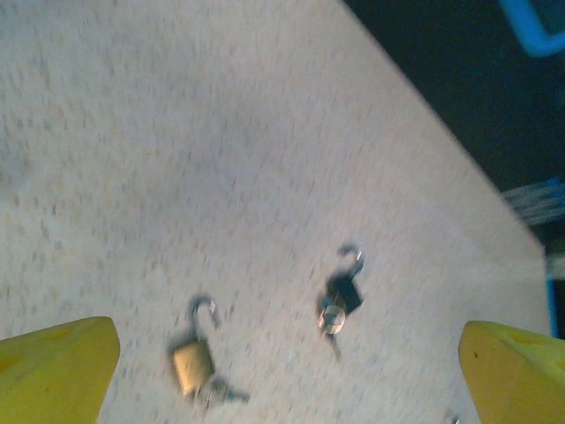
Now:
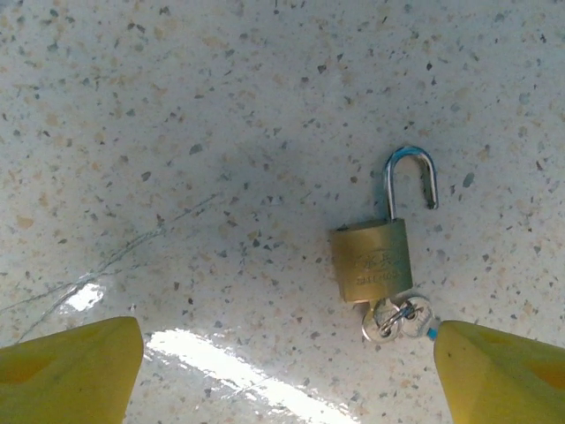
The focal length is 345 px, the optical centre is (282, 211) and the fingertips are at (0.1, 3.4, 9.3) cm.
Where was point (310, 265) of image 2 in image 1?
[159, 377]
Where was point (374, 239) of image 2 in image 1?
[193, 351]
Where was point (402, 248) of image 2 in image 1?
[207, 354]
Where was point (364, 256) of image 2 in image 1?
[190, 362]
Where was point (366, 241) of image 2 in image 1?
[189, 353]
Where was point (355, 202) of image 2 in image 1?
[178, 334]
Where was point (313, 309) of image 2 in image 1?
[164, 405]
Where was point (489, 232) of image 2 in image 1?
[246, 334]
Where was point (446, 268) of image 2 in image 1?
[230, 358]
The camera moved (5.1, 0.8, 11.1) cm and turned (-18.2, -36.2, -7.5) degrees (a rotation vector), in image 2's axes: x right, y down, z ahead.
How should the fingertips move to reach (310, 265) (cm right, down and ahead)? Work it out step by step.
Same point in image 1: (159, 377)
Lens distortion: small
With the camera's turn undone = (159, 377) rotated by (18.2, 36.2, 7.5) degrees = (375, 250)
Parallax in x = 375 - 310 = 65 px
Pixels from centre = 375 - 282 = 93 px
Depth = (focal length · move right - pixels from centre · move ahead) / parallax = (345 · 5.1 - 93 · 11.1) / 65 = (1759.5 - 1032.3) / 65 = 727.2 / 65 = 11.2 cm
Right of the camera = (x - centre x) · depth / focal length = (310 - 282) · 11.2 / 345 = 0.9 cm
Down from the camera = (y - centre y) · depth / focal length = (265 - 211) · 11.2 / 345 = 1.8 cm
From the fingertips = (right, down, depth) - fingertips = (0.9, 1.8, 11.2) - (0.1, 3.4, 9.3) = (0.8, -1.6, 1.9) cm
Is that point where the fingertips would close? no
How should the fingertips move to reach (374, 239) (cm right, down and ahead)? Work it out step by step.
Same point in image 1: (193, 351)
Lens distortion: small, but the parallax is too slight for a reliable depth
Depth ≈ 11.0 cm
Right of the camera = (x - centre x) · depth / focal length = (374 - 282) · 11.0 / 345 = 2.9 cm
Down from the camera = (y - centre y) · depth / focal length = (239 - 211) · 11.0 / 345 = 0.9 cm
From the fingertips = (right, down, depth) - fingertips = (2.9, 0.9, 11.0) - (0.1, 3.4, 9.3) = (2.8, -2.5, 1.7) cm
Is that point where the fingertips would close? no
